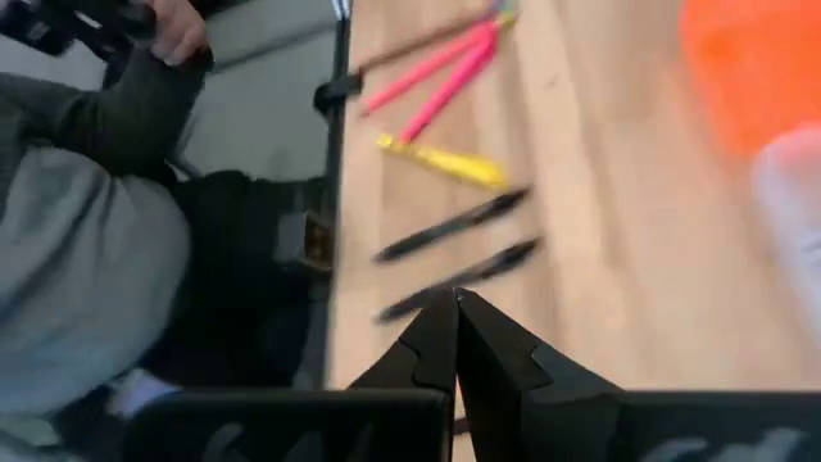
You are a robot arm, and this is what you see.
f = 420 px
How far from the tips of my gripper is the yellow highlighter? Roughly is fine.
~23 cm
How far from the tips of my gripper is the dark pen at column 503, row 204? Roughly is fine.
~21 cm
